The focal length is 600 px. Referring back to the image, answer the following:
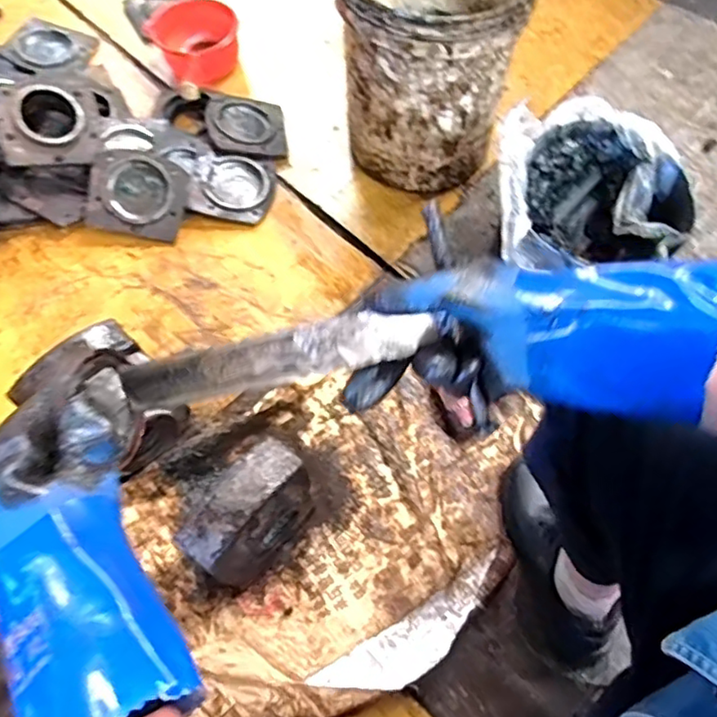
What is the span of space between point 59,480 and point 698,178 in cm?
105.4

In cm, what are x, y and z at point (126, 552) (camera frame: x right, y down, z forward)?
(-12.7, 10.7, 34.5)

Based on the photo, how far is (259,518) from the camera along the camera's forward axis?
66.9cm

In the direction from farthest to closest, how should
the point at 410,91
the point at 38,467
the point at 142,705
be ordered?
the point at 410,91 > the point at 38,467 > the point at 142,705

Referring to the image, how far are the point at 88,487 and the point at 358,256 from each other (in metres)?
0.69

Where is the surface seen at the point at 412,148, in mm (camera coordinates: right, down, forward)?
(87, -330, 942)

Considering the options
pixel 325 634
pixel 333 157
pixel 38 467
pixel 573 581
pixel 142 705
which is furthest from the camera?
pixel 333 157

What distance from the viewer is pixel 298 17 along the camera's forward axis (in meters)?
1.26

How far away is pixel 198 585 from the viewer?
0.78m

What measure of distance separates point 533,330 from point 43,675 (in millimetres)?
296

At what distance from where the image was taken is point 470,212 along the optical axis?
100.6 centimetres

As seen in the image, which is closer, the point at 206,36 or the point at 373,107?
the point at 373,107

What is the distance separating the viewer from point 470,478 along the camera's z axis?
0.83 m

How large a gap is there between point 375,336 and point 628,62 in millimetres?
1009

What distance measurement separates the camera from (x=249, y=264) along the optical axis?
0.99 meters

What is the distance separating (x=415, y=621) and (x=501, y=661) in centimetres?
11.9

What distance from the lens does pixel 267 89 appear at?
1.20 meters

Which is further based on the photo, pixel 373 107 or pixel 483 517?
pixel 373 107

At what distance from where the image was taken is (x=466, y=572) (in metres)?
0.78

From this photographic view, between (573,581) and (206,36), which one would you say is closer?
(573,581)

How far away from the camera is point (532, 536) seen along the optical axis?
0.75 meters

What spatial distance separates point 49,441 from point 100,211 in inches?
28.51

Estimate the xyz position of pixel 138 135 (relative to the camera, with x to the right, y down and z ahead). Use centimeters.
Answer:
(-37.6, -38.4, 106.4)
